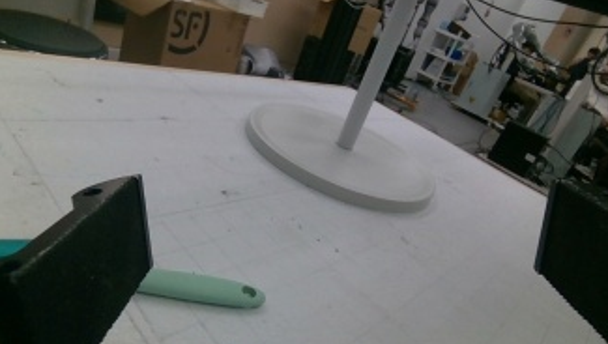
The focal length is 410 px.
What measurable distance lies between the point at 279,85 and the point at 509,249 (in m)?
0.385

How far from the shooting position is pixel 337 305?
0.230 m

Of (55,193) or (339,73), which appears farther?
(339,73)

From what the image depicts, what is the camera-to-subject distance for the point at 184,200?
10.47 inches

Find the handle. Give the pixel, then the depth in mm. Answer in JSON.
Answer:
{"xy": [195, 288], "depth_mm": 195}

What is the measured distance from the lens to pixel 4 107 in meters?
0.286

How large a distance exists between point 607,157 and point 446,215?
367.8cm

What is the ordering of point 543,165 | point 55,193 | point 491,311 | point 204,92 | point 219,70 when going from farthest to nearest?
point 543,165, point 219,70, point 204,92, point 491,311, point 55,193

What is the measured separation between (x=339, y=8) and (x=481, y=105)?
3385 mm

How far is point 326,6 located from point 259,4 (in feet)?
3.818

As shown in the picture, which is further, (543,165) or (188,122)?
(543,165)

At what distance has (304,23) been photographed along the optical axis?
10.853ft

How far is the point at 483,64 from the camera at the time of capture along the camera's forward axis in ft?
13.879

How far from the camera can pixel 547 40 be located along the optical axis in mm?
4537

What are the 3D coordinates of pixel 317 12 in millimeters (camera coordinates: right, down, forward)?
(104, -1261, 3195)

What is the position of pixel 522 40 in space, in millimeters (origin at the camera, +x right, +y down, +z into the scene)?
(2285, -1377, 4212)

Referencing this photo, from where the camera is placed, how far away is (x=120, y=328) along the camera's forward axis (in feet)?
0.555

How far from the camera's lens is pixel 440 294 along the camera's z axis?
27.7 centimetres
